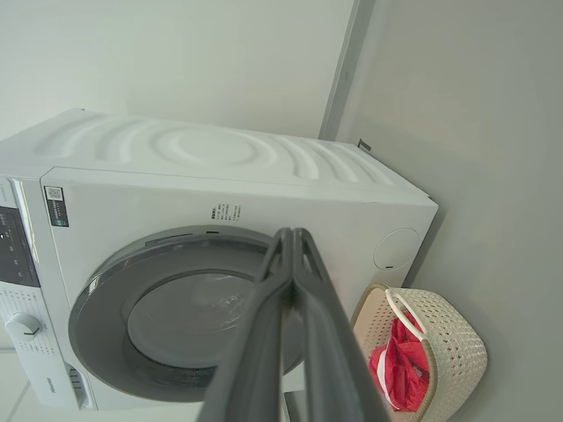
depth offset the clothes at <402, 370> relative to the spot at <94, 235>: 2.7 in
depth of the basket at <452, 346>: 17.1 in
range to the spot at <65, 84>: 31.1 in
